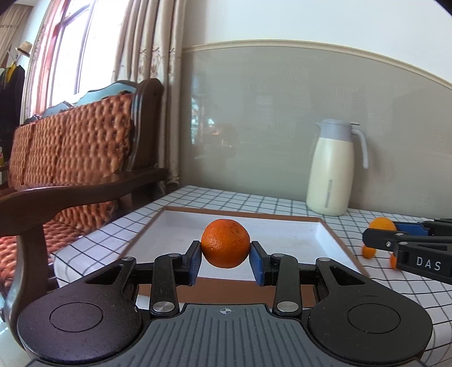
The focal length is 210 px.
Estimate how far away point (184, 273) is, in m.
0.097
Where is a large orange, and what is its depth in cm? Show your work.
Pixel: (225, 241)
Opposite edges: (225, 218), (225, 268)
Size in the image = 268 - 218 = 50 px
Physical size: about 3.4 cm
Depth = focal length * physical size / size in the image = 210 * 3.4 / 50 = 14.3 cm
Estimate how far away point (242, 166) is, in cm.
75.1
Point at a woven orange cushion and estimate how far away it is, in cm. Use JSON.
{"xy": [60, 235], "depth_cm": 60.9}
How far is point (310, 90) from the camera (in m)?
0.612
